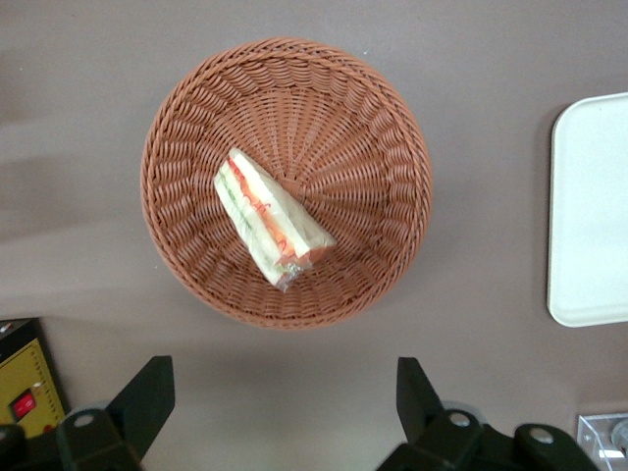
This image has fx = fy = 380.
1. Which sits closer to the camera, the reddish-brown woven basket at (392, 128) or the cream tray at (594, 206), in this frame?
reddish-brown woven basket
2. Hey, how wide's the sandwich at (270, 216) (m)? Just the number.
0.062
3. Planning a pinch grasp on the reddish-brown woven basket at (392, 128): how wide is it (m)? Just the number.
0.287
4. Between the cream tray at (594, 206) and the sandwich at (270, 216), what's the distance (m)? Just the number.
0.367
